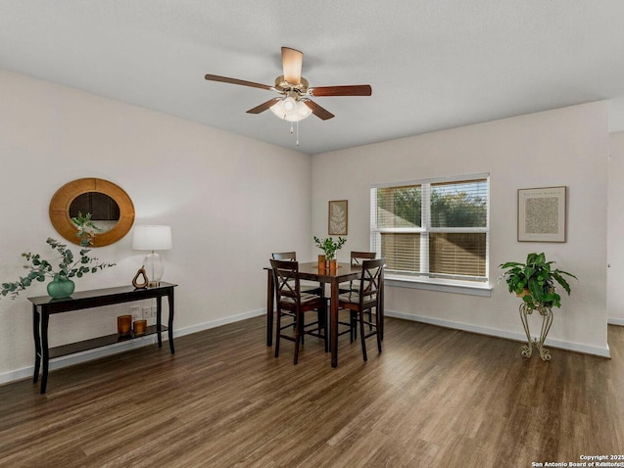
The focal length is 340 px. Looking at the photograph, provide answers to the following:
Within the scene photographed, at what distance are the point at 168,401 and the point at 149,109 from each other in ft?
9.96

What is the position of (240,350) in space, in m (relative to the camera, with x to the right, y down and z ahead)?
(-0.78, 1.26, 3.70)

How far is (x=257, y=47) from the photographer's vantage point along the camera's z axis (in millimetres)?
2501

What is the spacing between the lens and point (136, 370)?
3.15 metres

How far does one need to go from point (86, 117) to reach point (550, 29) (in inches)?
156

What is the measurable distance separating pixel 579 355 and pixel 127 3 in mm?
4913

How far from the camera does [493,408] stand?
2.48m

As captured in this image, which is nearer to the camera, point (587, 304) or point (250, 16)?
point (250, 16)

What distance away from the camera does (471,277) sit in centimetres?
442

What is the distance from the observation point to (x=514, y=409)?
246cm

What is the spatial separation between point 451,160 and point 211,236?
3331 mm

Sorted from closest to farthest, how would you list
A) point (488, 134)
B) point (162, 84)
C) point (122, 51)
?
point (122, 51)
point (162, 84)
point (488, 134)

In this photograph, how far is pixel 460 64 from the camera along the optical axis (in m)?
2.73

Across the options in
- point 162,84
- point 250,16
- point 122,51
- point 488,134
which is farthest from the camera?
point 488,134

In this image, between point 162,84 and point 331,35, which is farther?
point 162,84

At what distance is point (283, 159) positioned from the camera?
5.52 metres

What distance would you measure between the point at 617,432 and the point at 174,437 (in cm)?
285

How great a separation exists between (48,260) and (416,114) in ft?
13.3

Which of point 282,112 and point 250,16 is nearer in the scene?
point 250,16

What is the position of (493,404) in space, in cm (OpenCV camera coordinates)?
(135, 128, 253)

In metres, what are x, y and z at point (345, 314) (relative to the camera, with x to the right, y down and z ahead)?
(0.51, 1.23, 5.15)

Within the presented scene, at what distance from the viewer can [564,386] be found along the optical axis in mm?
2821

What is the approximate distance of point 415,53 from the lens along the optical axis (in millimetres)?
2573
